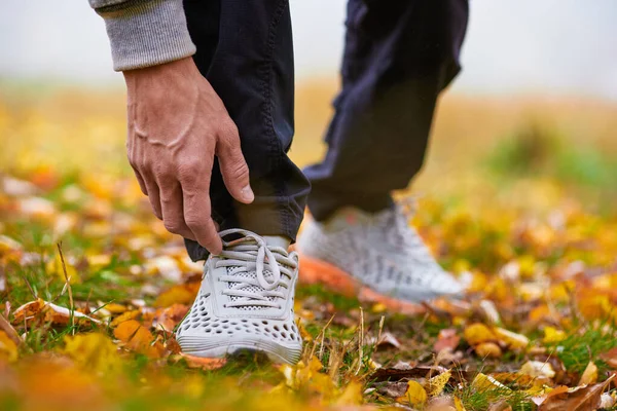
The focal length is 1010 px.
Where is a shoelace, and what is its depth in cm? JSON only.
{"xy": [258, 264], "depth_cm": 104.9}
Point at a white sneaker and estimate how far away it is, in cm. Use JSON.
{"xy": [374, 257], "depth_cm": 148.1}
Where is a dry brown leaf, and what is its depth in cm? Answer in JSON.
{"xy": [46, 313], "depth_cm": 102.3}
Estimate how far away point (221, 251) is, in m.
1.065
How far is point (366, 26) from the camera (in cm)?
139.1
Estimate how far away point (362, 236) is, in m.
1.494
